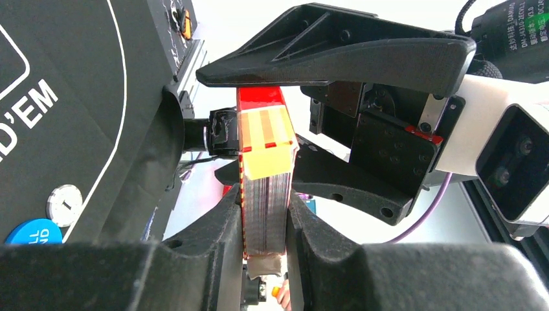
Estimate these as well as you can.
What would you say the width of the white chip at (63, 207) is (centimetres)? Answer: 3.7 cm
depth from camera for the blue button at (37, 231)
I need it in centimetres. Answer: 22.9 cm
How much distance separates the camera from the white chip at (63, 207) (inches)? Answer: 10.2 in
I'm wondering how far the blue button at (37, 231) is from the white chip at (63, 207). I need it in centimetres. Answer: 3.4 cm
